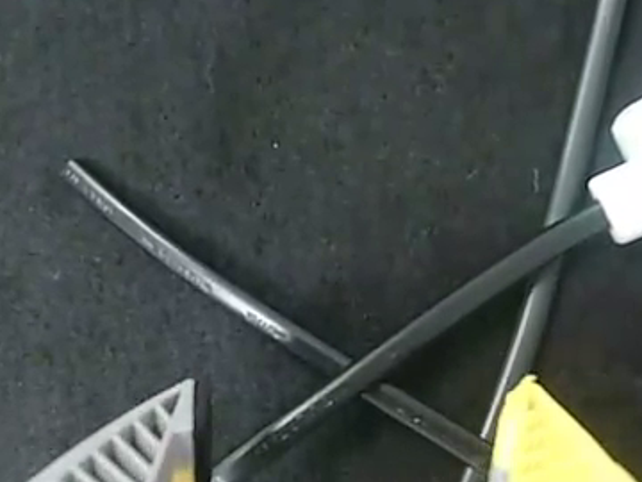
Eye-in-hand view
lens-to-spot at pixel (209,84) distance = 14.9 centimetres.
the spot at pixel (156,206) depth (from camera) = 14.9 centimetres.
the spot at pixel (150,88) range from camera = 15.0 centimetres.
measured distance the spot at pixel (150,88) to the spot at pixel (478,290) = 7.0 centimetres.
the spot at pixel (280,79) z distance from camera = 14.8 centimetres.
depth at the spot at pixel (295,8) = 14.8 centimetres.
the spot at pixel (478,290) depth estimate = 14.3 centimetres.
